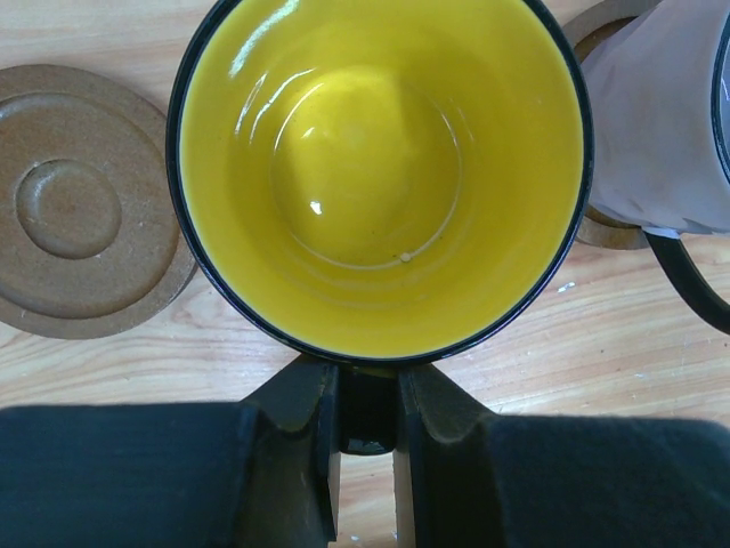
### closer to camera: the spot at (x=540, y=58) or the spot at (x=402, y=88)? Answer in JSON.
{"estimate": "spot at (x=540, y=58)"}

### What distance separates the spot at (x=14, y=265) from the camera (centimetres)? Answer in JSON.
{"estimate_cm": 18.3}

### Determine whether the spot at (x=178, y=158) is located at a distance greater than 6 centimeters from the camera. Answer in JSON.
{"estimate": true}

